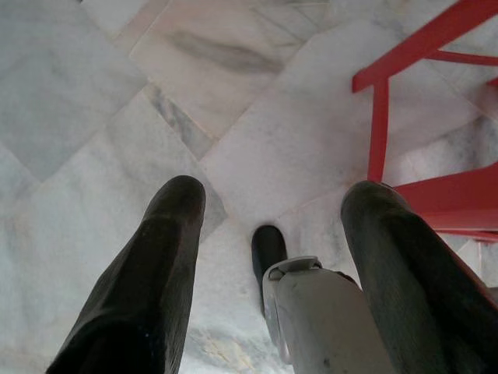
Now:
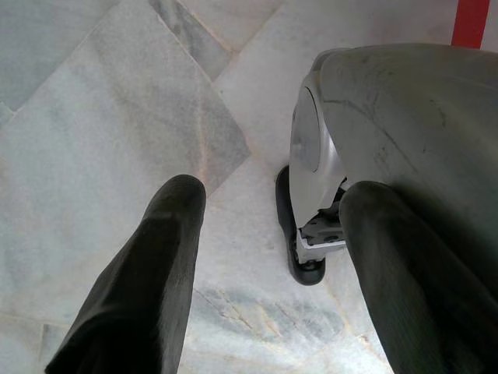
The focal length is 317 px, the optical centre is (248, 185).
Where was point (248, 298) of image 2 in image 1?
[225, 335]
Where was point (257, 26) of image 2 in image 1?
[233, 121]
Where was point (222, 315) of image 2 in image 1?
[204, 350]
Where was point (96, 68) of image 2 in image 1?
[109, 150]
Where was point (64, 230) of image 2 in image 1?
[74, 278]
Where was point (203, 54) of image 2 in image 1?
[191, 141]
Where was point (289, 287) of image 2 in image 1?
[259, 326]
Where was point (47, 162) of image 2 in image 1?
[65, 223]
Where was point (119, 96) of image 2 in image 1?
[125, 171]
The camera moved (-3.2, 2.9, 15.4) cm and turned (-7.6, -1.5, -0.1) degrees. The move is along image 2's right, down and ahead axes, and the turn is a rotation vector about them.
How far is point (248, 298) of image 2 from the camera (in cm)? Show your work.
Same point in image 1: (225, 335)
Lens distortion: small
With the camera's turn undone = (225, 335) rotated by (7.6, 1.5, 0.1) degrees = (234, 286)
Shift in x = 234 - 248 = -14 px
Pixels from centre = 234 - 248 = -14 px
Depth = (focal length × move right - pixels from centre × move ahead) / shift = (317 × (-3.2) - (-14) × 15.4) / (-14) = (-1014.4 - (-215.6)) / (-14) = -798.8 / (-14) = 57.1 cm
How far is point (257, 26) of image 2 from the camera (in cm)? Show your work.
Same point in image 1: (233, 121)
Lens distortion: small
With the camera's turn undone = (233, 121) rotated by (7.6, 1.5, 0.1) degrees = (241, 76)
Shift in y = 76 - 26 = 50 px
Pixels from centre = 76 - 185 = -109 px
Depth = (focal length × move down - pixels from centre × move ahead) / shift = (317 × 2.9 - (-109) × 15.4) / 50 = (919.3 - (-1678.6)) / 50 = 2597.9 / 50 = 52.0 cm
